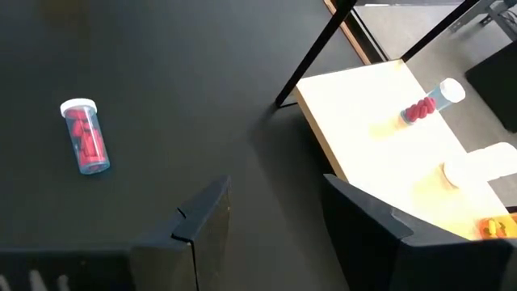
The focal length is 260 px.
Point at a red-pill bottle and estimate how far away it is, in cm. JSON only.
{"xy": [83, 135], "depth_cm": 22.0}
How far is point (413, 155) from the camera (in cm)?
30.2
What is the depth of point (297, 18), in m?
0.408
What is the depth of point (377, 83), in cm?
33.4
